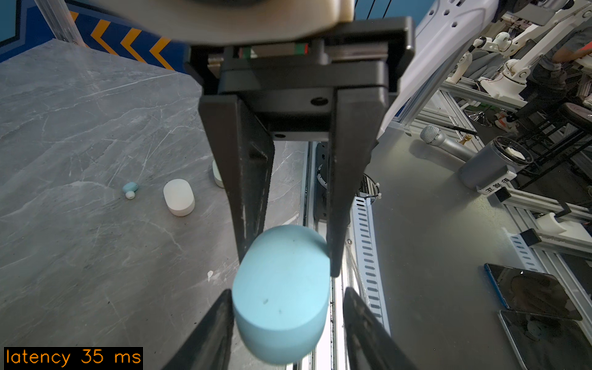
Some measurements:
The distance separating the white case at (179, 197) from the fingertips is 29.6 cm.
